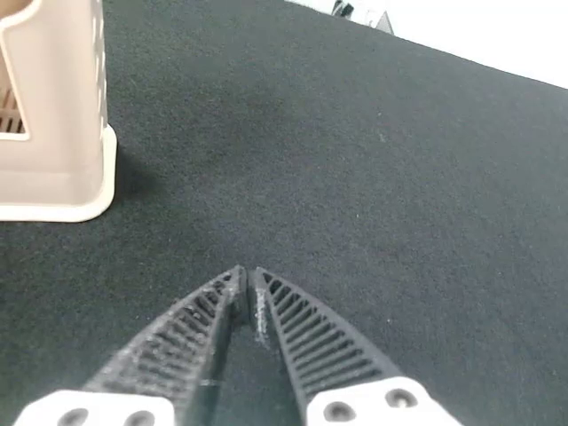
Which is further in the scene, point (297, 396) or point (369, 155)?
point (369, 155)

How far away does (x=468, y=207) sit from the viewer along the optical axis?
0.282 m

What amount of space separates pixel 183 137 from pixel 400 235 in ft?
0.480

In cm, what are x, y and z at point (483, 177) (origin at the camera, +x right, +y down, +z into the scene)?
(15.4, -2.2, 30.5)

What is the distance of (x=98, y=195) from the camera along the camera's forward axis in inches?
7.98

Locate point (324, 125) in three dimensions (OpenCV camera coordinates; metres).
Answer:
(0.032, -0.058, 0.286)

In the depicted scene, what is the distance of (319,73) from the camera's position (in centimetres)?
32.4

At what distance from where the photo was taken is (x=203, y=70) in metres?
0.285

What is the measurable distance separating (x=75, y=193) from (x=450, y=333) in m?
0.203

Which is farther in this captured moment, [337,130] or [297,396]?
[337,130]

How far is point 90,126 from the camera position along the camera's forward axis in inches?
6.51

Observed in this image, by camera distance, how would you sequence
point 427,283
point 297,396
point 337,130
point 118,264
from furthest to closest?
point 337,130 → point 427,283 → point 118,264 → point 297,396

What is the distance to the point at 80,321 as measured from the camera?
0.175 metres

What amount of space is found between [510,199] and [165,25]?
0.944 ft

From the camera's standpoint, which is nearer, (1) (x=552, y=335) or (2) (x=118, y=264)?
(2) (x=118, y=264)

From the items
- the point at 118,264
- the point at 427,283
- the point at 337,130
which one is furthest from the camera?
the point at 337,130

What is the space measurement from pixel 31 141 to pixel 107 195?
0.192ft

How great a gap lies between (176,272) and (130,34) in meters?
0.185

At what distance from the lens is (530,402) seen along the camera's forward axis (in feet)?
0.694

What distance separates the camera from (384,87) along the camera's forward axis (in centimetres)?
33.9

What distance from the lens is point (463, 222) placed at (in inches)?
10.68

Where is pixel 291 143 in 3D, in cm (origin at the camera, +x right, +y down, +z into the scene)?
(0.8, -4.3, 26.8)

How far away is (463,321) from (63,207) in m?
0.218
